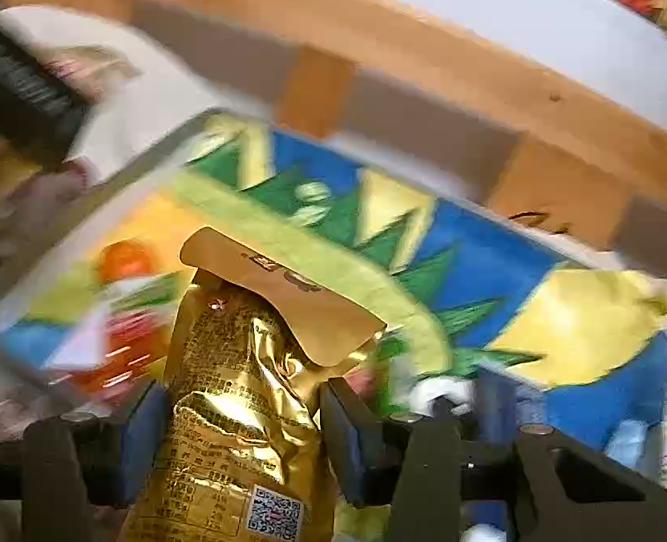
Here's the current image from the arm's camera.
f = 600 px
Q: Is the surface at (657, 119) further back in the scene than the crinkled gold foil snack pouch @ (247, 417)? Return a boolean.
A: True
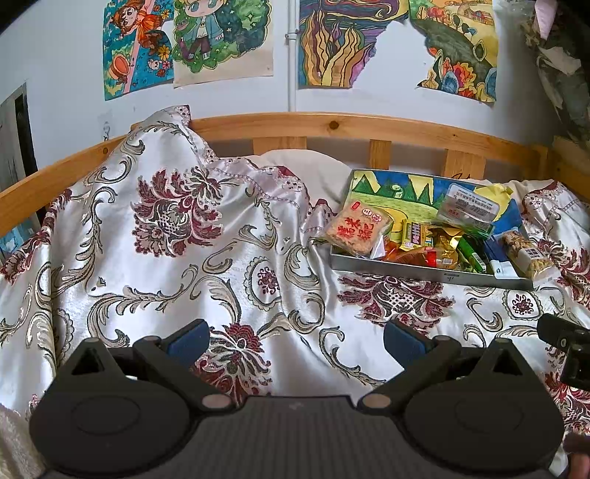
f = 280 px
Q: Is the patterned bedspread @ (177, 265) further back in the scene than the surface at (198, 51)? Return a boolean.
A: False
